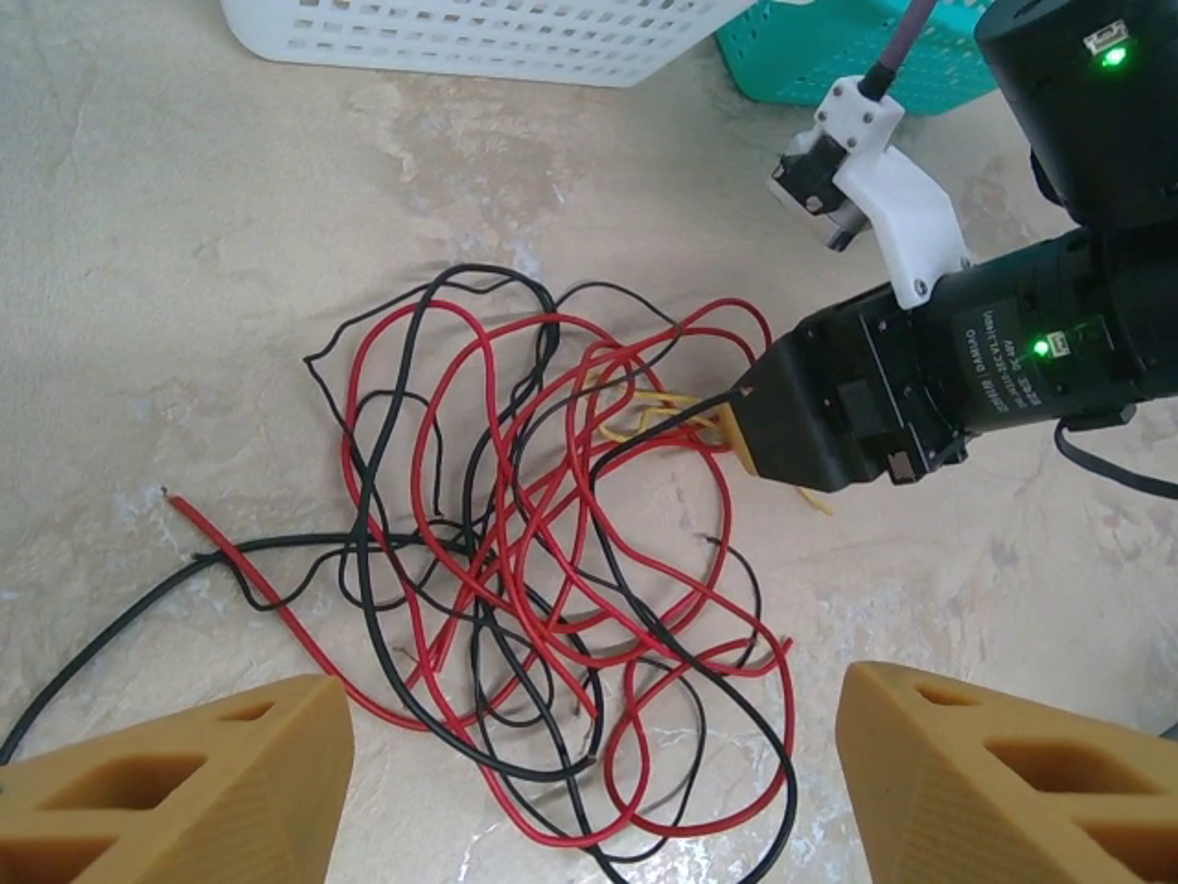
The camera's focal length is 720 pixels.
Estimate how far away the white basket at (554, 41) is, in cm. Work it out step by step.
Actual span ≈ 19.0 cm
Edge pixels: (243, 43), (694, 43)
Span in the image = 694 - 243 = 451 px
Depth = focal length * actual span / span in the image = 720 * 19.0 / 451 = 30.3 cm
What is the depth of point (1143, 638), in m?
0.432
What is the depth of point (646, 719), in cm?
27.3
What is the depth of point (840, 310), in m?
0.242
